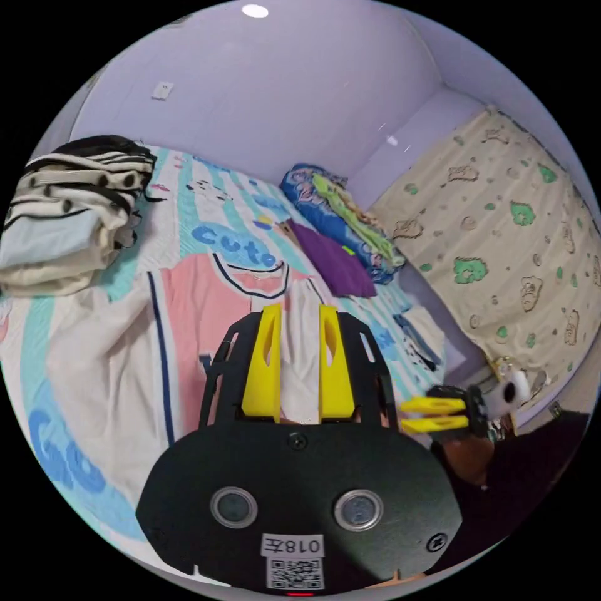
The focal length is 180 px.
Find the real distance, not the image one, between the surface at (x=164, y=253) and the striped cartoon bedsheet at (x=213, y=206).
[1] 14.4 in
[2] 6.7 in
1
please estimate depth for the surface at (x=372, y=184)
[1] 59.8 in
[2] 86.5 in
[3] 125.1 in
1
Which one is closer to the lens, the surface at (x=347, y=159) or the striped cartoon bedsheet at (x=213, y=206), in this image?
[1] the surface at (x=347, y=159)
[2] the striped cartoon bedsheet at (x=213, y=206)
2
